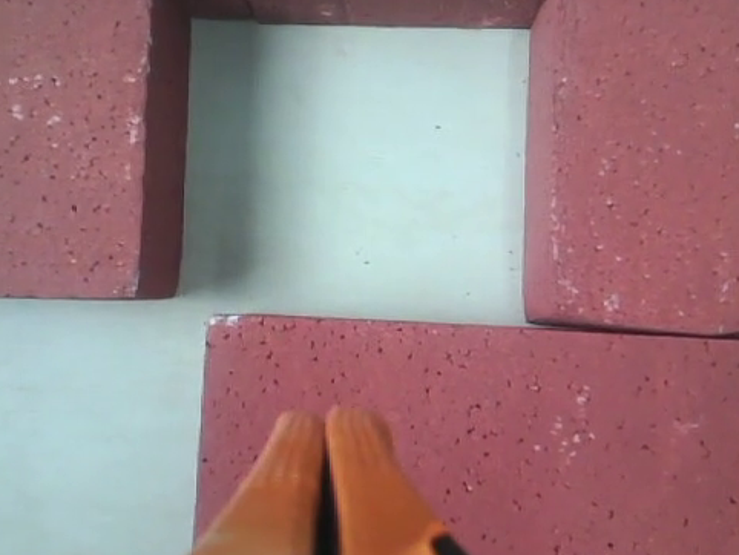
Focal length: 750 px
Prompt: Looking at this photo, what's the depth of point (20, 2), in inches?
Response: 10.4 inches

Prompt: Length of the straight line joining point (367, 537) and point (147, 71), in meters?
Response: 0.222 meters

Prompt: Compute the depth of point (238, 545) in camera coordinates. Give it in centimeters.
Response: 7.8 centimeters

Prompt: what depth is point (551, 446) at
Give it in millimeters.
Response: 249 millimeters

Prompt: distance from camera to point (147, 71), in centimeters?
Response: 26.3 centimeters

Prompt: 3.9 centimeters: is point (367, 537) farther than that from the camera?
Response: Yes

